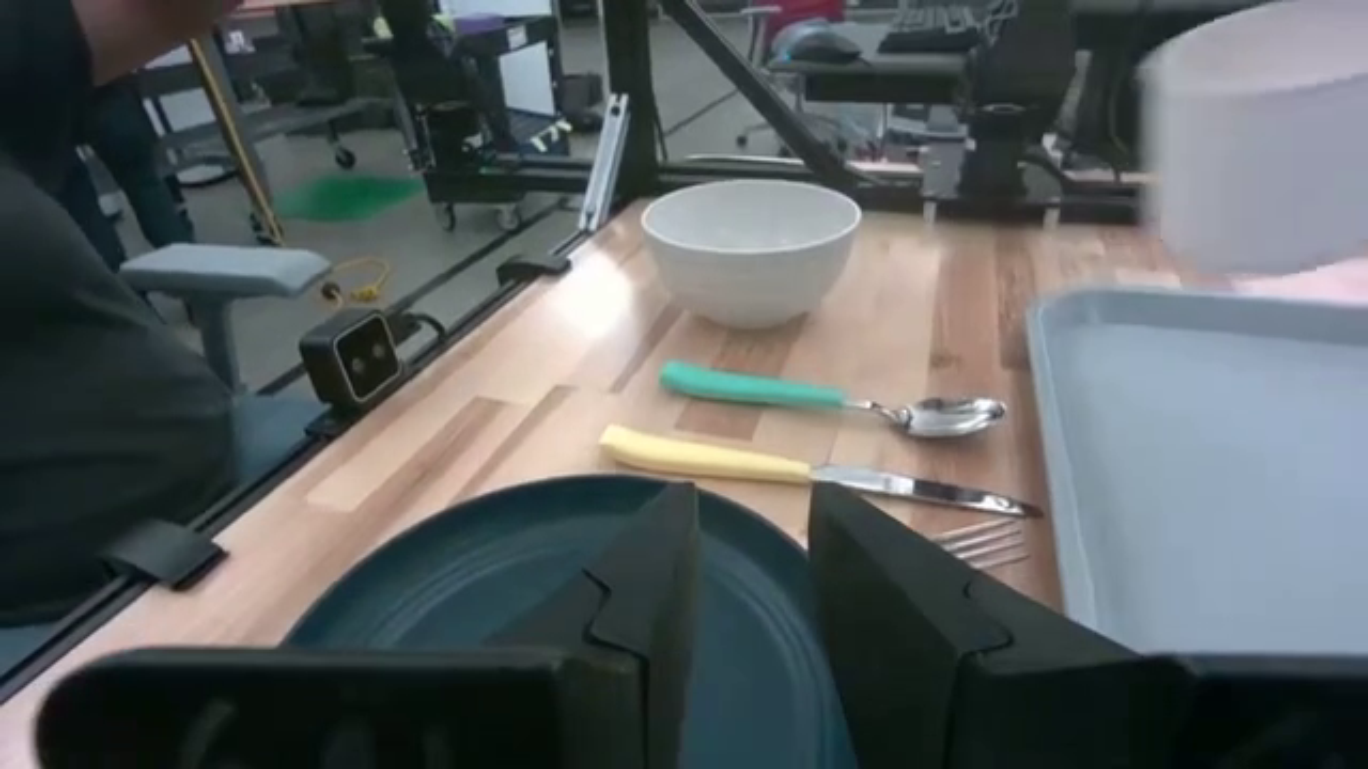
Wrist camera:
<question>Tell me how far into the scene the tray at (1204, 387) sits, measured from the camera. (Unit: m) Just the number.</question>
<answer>0.400</answer>
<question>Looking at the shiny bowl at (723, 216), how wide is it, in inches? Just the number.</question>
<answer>5.0</answer>
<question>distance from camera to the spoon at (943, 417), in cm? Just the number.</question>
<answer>37.1</answer>
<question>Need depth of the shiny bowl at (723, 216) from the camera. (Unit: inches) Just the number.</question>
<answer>21.4</answer>
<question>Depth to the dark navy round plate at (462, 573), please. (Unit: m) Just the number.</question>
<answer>0.283</answer>
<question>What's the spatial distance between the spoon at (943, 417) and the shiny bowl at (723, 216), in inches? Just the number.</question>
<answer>10.0</answer>
